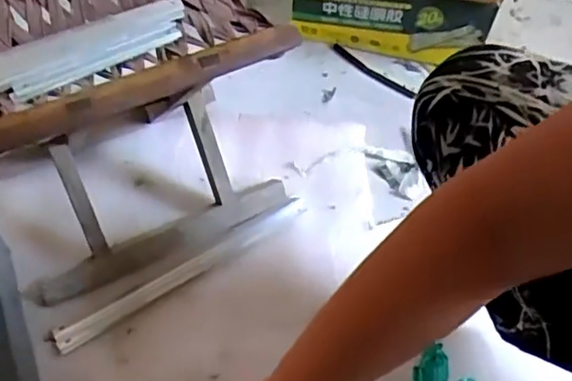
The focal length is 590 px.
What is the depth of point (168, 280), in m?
0.70
